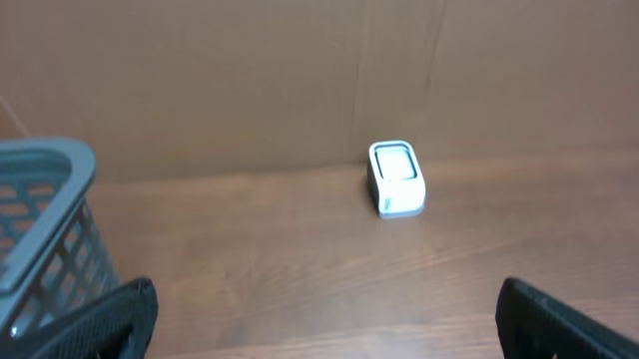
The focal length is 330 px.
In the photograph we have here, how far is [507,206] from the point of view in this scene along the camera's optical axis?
2.124ft

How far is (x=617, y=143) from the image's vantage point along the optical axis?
2.675ft

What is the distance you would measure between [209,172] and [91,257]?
1.451 ft

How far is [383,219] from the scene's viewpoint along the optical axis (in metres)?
0.617

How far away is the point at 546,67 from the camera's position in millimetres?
657

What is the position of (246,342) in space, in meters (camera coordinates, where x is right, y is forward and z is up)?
(-0.102, 0.439, -0.221)

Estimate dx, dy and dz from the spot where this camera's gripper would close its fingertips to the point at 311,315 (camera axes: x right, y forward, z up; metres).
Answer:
(-0.014, 0.374, -0.162)

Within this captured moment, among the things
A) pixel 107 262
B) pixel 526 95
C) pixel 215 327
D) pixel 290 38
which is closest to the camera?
pixel 107 262

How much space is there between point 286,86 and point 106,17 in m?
0.313

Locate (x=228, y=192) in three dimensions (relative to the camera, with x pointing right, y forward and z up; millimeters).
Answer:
(-192, 672, -26)

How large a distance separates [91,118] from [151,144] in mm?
115

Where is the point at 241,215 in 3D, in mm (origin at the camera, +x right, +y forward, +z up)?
(-153, 621, -68)

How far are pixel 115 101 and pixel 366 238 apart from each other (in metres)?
0.540

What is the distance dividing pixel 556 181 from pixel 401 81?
416 mm

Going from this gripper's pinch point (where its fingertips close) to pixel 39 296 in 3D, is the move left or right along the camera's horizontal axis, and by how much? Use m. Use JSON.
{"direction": "left", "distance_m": 0.202}

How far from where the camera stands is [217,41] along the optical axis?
22.12 inches

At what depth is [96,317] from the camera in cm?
7.2

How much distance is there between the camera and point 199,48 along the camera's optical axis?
1.860 ft

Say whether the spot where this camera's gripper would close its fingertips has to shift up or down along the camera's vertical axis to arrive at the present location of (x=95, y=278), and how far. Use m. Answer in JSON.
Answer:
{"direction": "down", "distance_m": 0.059}

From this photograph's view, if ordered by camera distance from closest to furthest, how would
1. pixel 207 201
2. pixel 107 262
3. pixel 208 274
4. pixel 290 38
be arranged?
pixel 107 262, pixel 208 274, pixel 290 38, pixel 207 201

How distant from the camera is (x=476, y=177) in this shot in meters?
0.720

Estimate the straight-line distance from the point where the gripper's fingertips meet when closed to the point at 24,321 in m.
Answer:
0.240

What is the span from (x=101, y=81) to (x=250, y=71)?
0.272 m

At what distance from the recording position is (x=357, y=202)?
25.63 inches

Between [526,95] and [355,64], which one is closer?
[355,64]

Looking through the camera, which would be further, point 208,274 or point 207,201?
point 207,201
